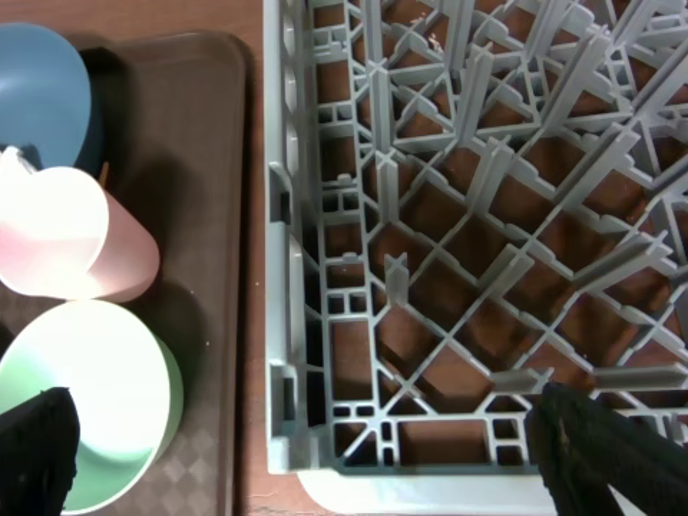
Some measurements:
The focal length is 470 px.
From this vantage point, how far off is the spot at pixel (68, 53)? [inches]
approximately 13in
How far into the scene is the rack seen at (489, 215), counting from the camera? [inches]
approximately 12in
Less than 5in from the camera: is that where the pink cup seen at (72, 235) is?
no
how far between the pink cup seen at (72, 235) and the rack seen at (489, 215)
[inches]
approximately 10in
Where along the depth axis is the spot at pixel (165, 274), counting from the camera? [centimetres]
approximately 32cm
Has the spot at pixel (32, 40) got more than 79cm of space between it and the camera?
no
